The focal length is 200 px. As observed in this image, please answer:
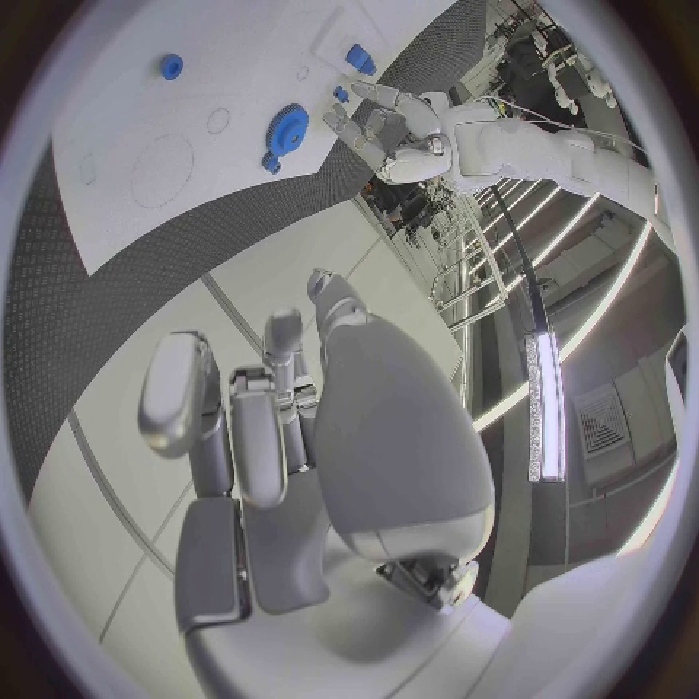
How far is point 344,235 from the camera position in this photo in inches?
41.29

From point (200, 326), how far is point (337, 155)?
0.878m

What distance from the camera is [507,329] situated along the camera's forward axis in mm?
1927

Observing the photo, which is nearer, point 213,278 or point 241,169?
point 241,169

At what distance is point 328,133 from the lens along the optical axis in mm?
240

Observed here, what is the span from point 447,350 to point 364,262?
2.270ft

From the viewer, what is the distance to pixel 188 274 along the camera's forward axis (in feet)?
0.791

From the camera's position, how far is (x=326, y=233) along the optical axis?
1.030m

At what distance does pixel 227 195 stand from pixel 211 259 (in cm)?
11.0

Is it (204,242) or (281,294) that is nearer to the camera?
(204,242)

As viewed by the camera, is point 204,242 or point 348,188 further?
point 348,188

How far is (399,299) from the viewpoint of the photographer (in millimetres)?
1111

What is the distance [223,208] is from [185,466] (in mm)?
929

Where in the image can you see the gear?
[280, 131]

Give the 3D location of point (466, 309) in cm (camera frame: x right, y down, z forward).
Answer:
(164.6, -41.6, 227.3)

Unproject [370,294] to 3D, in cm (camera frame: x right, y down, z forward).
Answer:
(15.9, -24.5, 109.5)

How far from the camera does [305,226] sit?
1002 millimetres

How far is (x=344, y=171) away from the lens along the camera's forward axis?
1.334 ft
